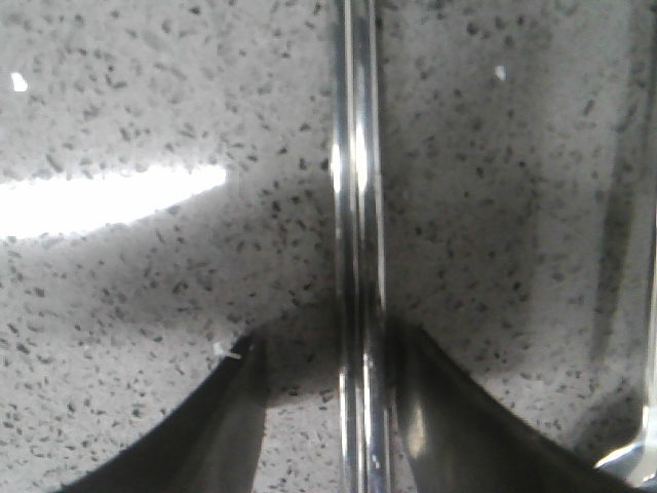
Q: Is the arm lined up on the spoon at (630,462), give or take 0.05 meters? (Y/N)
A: N.
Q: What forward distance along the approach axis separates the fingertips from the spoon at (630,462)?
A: Still 1.3 centimeters.
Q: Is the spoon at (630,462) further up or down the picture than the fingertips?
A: The spoon at (630,462) is further down in the picture.
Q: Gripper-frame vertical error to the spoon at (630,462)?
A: It's 3.8 centimeters down.
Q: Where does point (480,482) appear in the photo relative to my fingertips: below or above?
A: Point (480,482) appears below the fingertips in the photo.
